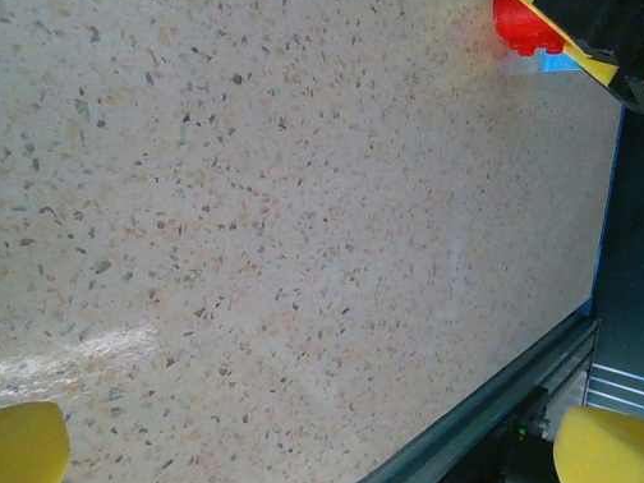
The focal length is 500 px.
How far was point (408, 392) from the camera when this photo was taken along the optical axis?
28.1cm

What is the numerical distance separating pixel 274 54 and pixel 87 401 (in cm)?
12.2

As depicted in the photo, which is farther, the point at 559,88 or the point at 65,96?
the point at 559,88

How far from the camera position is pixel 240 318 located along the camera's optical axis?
0.174 m

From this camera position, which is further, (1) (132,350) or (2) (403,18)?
(2) (403,18)

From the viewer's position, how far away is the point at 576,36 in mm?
232

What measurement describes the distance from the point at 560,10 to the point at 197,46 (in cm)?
18.1

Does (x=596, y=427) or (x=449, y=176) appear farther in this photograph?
(x=449, y=176)

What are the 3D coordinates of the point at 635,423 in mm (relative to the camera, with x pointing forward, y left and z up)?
(83, -52, -30)

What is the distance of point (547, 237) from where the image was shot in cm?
42.9

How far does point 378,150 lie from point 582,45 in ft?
0.361

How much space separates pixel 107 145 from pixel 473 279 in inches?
9.95

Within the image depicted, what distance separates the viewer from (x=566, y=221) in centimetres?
46.8

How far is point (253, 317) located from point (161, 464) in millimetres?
56

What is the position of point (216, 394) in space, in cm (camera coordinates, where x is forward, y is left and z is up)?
(17.0, 3.7, -5.3)

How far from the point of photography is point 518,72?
1.060 ft

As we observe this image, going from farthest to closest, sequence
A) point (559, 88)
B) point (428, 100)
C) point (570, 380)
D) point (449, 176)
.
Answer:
point (570, 380)
point (559, 88)
point (449, 176)
point (428, 100)

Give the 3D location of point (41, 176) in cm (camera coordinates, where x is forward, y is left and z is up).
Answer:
(11.6, 6.7, 1.5)

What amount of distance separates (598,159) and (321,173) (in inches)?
17.04

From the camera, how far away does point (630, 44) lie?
22.9cm

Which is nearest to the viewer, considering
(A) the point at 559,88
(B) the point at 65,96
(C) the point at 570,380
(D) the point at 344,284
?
(B) the point at 65,96

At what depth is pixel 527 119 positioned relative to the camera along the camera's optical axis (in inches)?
13.67

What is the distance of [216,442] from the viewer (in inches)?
6.86
